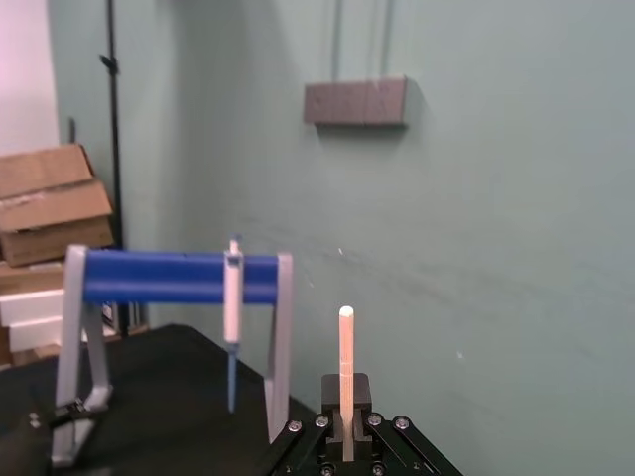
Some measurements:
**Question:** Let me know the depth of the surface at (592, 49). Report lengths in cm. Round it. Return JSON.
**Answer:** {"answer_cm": 57}

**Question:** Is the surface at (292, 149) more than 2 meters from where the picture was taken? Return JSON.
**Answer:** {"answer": false}

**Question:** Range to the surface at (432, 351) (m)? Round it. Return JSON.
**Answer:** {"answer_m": 0.80}

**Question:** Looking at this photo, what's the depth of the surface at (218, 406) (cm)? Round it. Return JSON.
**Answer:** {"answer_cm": 65}

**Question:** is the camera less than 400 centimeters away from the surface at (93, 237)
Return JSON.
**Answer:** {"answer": true}

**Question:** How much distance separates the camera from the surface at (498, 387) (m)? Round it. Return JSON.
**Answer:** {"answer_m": 0.71}

